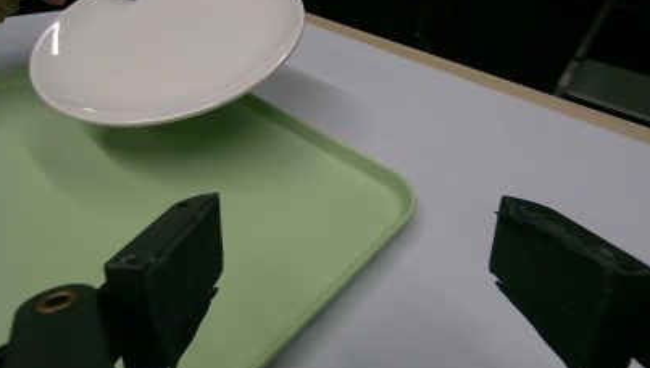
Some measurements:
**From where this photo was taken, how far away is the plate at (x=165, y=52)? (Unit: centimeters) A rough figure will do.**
29 centimeters

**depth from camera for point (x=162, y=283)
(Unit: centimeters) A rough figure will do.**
7 centimeters

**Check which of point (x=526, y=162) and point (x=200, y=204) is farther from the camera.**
point (x=526, y=162)

